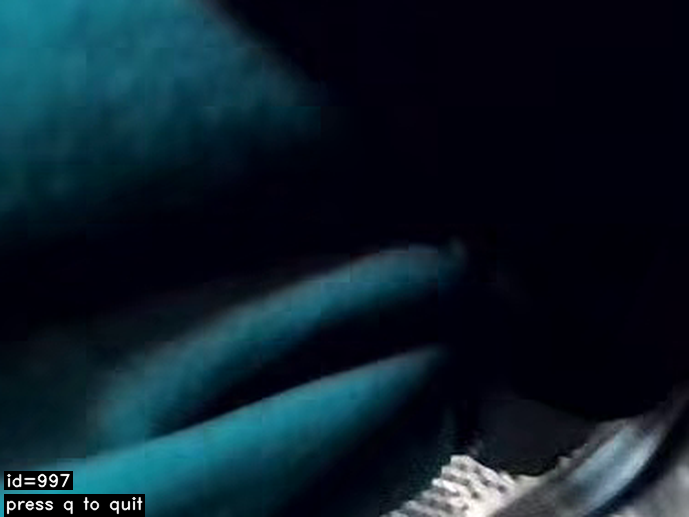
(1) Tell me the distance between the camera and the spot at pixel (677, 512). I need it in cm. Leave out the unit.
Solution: 5.3
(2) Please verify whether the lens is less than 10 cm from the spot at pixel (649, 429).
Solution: yes
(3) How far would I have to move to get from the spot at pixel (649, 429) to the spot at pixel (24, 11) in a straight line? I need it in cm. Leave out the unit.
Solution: 6.2
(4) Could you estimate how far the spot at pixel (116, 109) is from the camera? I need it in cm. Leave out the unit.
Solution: 5.1
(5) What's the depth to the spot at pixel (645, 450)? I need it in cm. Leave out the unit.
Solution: 4.9
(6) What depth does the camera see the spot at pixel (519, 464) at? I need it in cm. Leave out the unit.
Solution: 6.7
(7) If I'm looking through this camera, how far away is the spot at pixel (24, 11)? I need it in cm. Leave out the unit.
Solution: 5.0
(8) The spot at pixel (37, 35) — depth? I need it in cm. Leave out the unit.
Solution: 5.0
